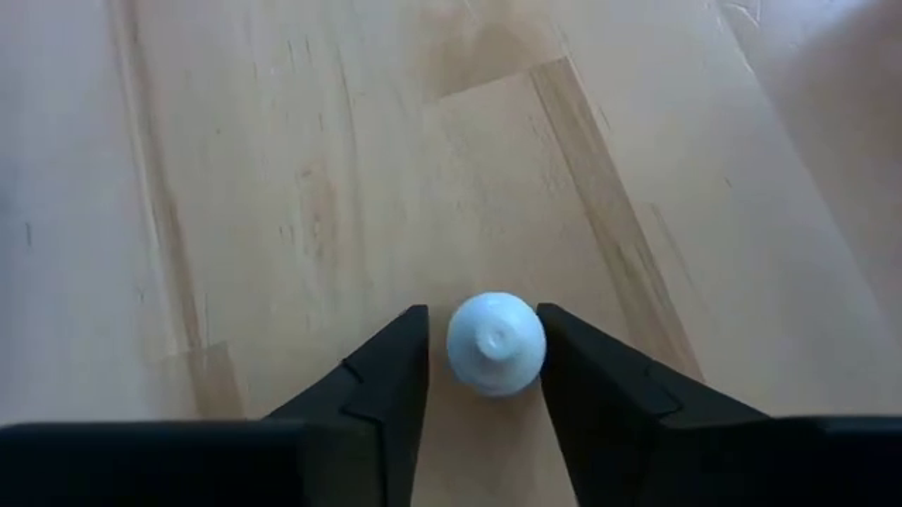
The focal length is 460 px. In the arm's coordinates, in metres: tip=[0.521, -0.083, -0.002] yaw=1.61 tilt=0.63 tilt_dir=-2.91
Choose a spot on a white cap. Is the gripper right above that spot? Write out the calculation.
White cap: pixel (496, 342)
Going straight down, the gripper lands at: (492, 330)
Error right in the picture ~ 0.002 m
Error up in the picture ~ -0.005 m
Picture right, in the arm's axes = (cos(yaw), sin(yaw)) = (cos(1.61), sin(1.61)) = (-0.039, 0.999)
Picture up, in the arm's axes = (-sin(yaw), cos(yaw)) = (-0.999, -0.039)
Move = error right * picture right + error up * picture up = 0.002 * (-0.039, 0.999) + (-0.005) * (-0.999, -0.039) = (0.005, 0.002) m
New position = tip + move = (0.521, -0.083) + (0.005, 0.002) = (0.526, -0.081) m
Length of the move = sqrt(0.005**2 + 0.002**2) = 0.005 m
Lined up (within 0.02 m)? 0.005 < 0.02, so yes
